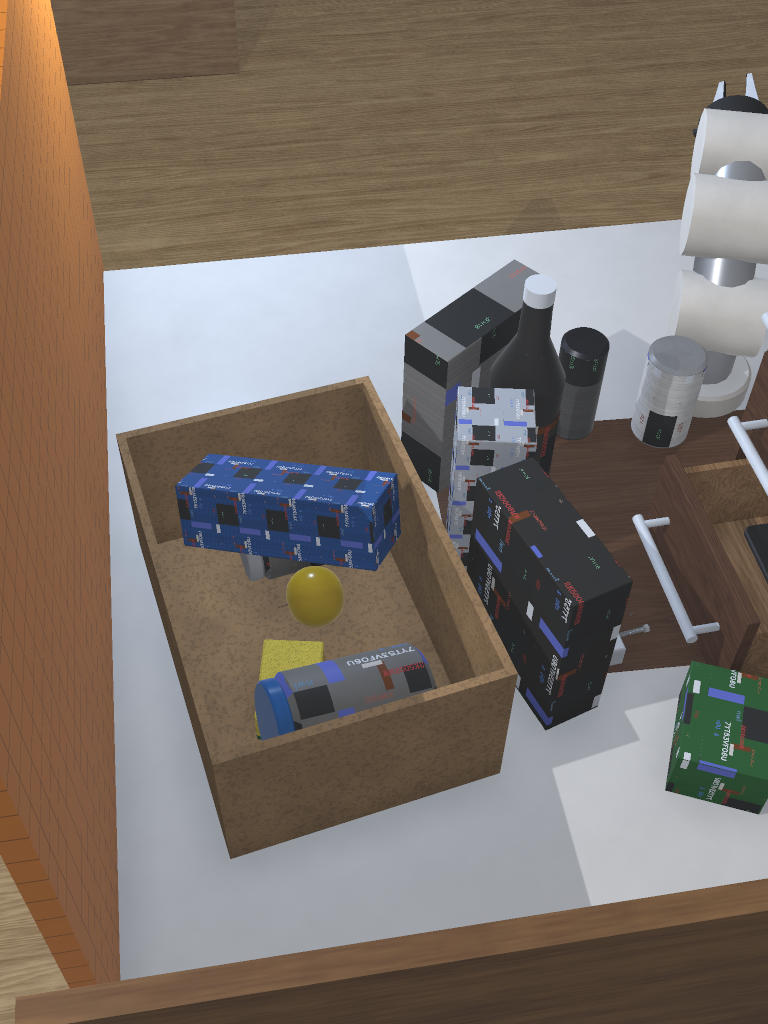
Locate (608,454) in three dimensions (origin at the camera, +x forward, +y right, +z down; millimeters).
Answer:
(1401, 260, -67)

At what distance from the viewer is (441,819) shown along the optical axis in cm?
110.1

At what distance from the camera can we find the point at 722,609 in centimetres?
114.4

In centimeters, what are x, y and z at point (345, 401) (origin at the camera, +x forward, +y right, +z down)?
(123.9, -3.9, -11.3)

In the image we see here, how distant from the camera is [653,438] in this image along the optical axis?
139.5cm

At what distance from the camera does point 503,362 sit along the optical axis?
1192mm

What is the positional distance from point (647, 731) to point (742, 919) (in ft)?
1.35

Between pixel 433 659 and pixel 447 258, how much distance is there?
650 millimetres

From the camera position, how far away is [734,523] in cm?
132.0

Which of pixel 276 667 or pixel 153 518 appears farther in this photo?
pixel 153 518

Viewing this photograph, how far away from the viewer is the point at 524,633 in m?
1.12

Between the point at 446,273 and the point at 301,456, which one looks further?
the point at 446,273

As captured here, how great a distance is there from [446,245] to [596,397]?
1.310ft

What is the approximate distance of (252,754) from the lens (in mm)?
952

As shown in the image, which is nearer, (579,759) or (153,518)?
(579,759)

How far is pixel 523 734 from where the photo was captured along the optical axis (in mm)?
1159

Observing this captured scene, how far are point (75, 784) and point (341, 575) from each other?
1.472 ft

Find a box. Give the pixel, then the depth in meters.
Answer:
(546, 589), 1.046 meters
